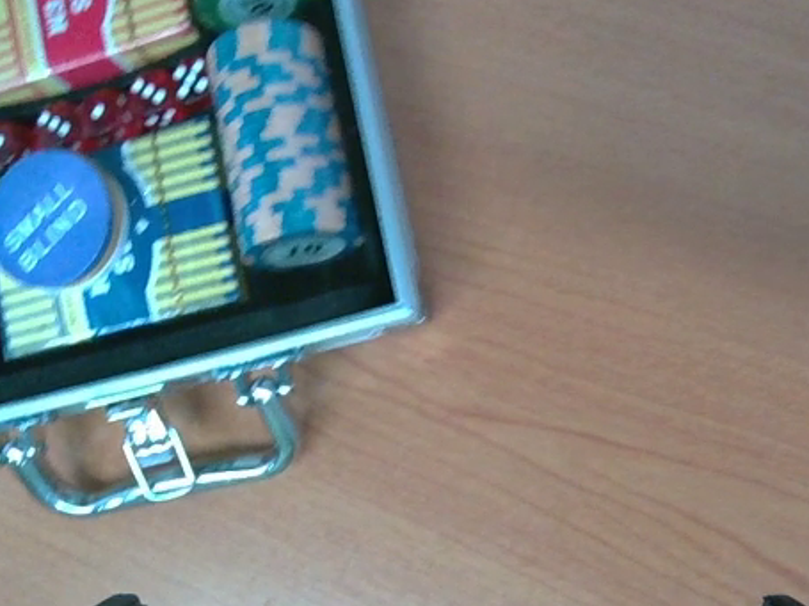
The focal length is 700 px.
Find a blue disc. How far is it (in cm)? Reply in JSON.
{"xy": [50, 208], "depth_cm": 23.0}
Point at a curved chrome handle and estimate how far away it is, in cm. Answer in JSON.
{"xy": [164, 473], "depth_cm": 24.4}
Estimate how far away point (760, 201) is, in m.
0.23
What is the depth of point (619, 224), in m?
0.24
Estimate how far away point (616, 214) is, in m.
0.24
